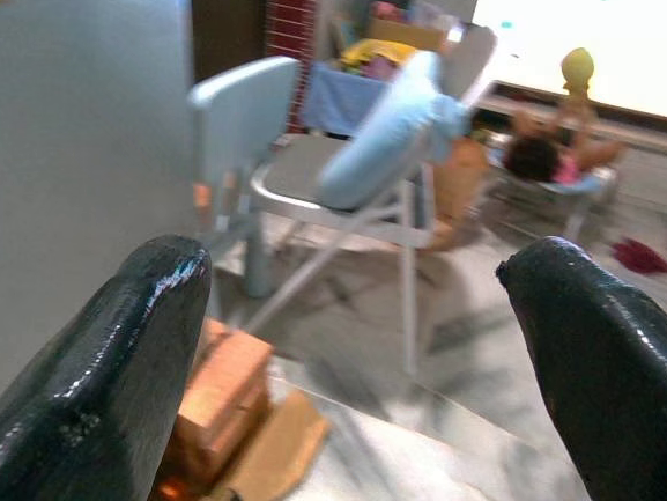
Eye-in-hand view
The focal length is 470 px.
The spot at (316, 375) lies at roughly 110.8cm from the camera.
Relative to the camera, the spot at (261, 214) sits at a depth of 116.0cm.
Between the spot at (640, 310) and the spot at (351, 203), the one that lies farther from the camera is the spot at (351, 203).
